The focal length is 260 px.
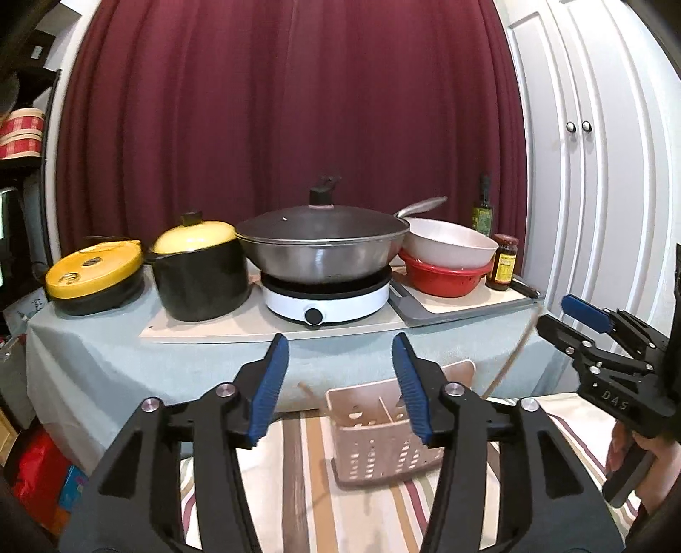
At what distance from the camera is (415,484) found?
25.5 cm

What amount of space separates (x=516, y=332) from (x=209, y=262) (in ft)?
2.056

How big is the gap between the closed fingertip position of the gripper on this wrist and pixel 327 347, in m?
0.310

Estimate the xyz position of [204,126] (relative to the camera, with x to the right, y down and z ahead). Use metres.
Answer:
(-0.443, -0.482, 0.672)

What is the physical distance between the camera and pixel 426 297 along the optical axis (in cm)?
53.3

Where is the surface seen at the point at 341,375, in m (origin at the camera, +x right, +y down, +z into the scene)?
(0.003, 0.157, 0.386)

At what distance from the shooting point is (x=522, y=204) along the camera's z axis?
0.724 meters

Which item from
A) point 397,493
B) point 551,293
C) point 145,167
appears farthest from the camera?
point 551,293

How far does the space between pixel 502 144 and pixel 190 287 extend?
957 mm

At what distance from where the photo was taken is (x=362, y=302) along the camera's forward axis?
0.435 metres

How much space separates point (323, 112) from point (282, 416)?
814 millimetres

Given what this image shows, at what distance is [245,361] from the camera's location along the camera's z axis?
39.4 cm

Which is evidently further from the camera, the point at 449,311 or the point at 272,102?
the point at 272,102

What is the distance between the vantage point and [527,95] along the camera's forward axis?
633 mm

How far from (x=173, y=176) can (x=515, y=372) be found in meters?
1.114

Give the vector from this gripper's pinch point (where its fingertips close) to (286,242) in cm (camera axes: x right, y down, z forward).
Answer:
(-7.5, -8.1, 23.3)

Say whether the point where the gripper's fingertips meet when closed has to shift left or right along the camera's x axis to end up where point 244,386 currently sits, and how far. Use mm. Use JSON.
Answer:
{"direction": "left", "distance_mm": 34}

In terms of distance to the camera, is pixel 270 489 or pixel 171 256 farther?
pixel 171 256

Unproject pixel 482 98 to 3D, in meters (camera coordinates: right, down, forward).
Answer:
(0.478, -0.593, 0.633)

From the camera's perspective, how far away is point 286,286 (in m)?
0.433

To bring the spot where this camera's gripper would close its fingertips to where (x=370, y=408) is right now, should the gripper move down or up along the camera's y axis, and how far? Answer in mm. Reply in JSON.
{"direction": "down", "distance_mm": 124}

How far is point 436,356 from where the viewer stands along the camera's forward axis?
0.418 meters

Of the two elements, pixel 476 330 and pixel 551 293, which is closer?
pixel 476 330

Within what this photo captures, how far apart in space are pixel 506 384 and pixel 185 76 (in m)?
1.276

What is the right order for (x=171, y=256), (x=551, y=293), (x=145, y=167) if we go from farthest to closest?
(x=551, y=293) > (x=145, y=167) > (x=171, y=256)

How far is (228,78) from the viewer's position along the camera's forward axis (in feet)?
2.027

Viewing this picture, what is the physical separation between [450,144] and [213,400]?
1001 millimetres
